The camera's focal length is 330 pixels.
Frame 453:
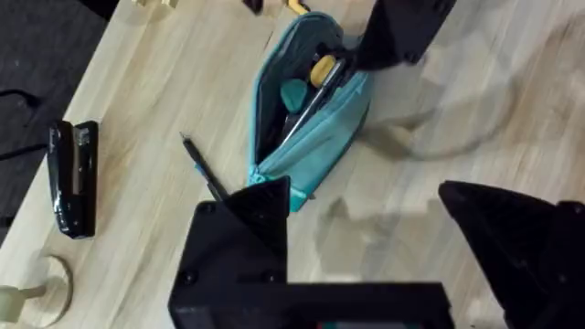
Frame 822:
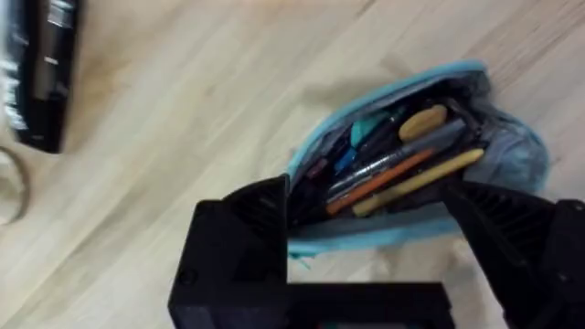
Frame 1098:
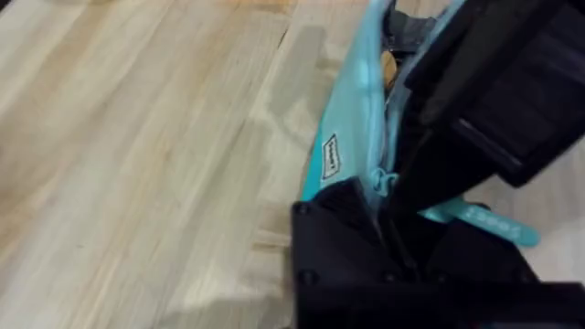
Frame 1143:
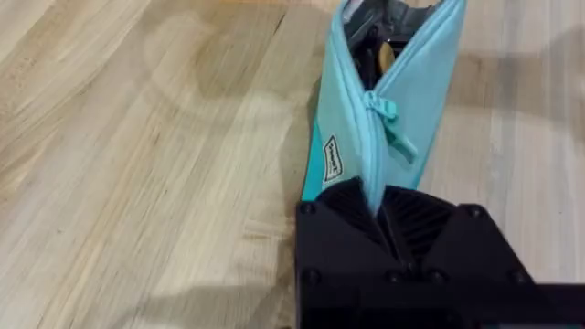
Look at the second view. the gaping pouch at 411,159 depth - 279mm
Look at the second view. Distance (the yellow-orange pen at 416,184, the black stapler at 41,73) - 405mm
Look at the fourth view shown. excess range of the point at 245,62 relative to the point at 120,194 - 60mm
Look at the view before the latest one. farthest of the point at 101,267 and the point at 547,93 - the point at 101,267
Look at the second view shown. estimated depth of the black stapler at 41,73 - 365mm
